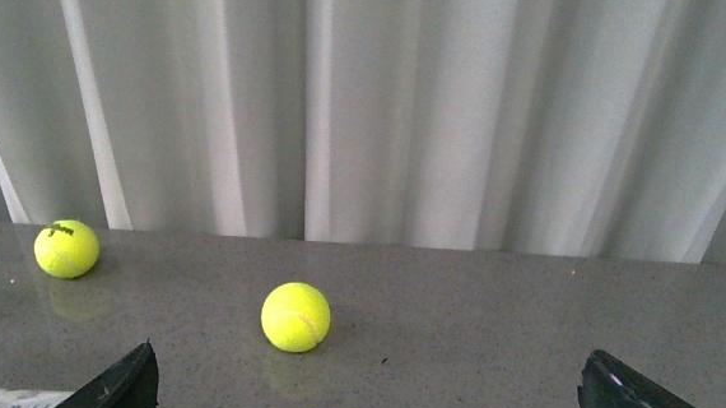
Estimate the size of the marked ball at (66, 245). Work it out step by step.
Actual span ≈ 6.7 cm
Opposite edges: (66, 221), (66, 278)
Span in pixels = 278 − 221 = 57 px
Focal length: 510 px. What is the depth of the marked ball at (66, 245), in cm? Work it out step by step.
Depth = focal length × actual span ÷ span in pixels = 510 × 6.7 ÷ 57 = 59.9 cm
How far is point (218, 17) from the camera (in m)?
0.552
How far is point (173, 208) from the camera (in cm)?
73.5
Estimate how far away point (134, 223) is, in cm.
71.6
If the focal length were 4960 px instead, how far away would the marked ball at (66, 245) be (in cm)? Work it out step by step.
Depth = focal length × actual span ÷ span in pixels = 4960 × 6.7 ÷ 57 = 583.0 cm
